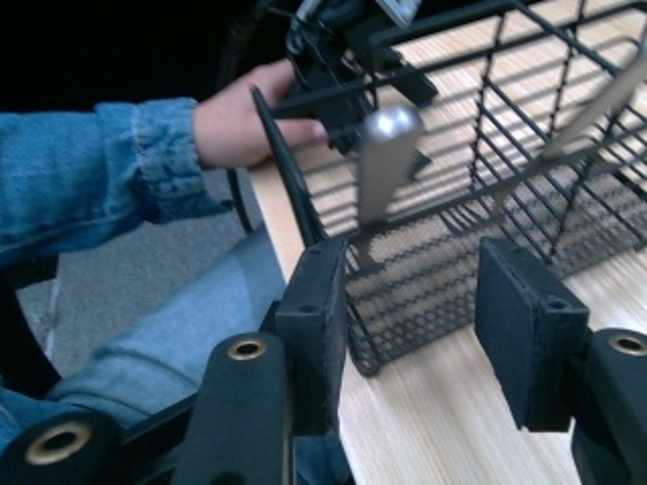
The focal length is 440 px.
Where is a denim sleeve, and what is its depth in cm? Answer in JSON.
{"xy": [63, 176], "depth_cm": 31.1}
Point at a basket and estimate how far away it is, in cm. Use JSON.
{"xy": [623, 215], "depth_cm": 28.6}
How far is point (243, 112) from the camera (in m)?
0.324
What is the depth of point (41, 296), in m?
1.124
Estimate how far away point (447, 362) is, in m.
0.242
